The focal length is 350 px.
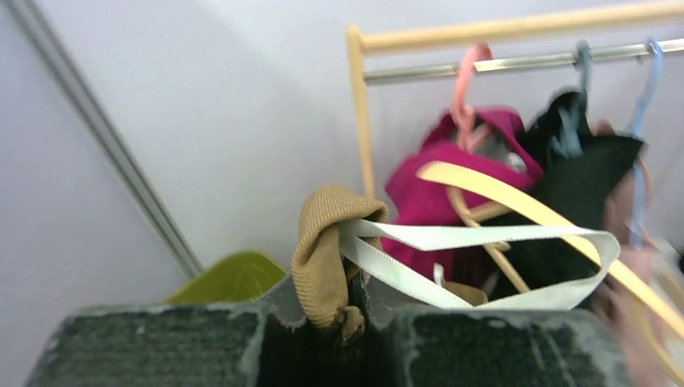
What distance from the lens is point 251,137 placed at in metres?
0.627

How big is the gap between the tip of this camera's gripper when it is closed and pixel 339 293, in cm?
6.2

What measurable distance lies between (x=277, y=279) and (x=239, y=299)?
120 millimetres

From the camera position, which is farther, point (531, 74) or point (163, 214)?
point (163, 214)

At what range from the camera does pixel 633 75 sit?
565 mm

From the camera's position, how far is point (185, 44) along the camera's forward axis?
0.522 metres

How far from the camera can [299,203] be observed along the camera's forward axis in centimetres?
73.3

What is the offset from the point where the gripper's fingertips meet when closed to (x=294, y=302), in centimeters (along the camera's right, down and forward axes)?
(-1.0, 0.5, -7.2)

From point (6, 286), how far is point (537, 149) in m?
0.672

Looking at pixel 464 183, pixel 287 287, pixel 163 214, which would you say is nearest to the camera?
pixel 287 287

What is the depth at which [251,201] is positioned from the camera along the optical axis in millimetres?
729

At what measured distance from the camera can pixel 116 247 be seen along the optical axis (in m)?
0.627

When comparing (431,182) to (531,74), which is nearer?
(431,182)

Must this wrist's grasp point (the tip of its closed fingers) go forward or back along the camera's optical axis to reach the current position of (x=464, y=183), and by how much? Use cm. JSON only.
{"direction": "forward", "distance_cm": 14.6}

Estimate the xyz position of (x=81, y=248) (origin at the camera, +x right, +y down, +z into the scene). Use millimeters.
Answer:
(-425, 86, 551)

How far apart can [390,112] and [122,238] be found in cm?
54.1

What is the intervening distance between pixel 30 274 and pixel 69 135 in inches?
8.69

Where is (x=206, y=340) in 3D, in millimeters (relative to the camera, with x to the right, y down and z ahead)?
(-13, 13, 32)

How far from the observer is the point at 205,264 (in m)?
0.854

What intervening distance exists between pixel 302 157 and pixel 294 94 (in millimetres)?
126

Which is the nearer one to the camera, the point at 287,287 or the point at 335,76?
the point at 287,287

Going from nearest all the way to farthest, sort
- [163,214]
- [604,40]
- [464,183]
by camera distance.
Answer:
[464,183]
[604,40]
[163,214]

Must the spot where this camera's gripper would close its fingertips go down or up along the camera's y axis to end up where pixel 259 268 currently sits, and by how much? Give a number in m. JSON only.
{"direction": "down", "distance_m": 0.138}

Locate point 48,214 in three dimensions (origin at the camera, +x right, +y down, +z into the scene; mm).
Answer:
(-436, 28, 503)

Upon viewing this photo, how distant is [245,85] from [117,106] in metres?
0.225

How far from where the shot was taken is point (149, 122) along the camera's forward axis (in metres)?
0.604

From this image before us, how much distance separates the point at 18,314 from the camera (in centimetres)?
44.8
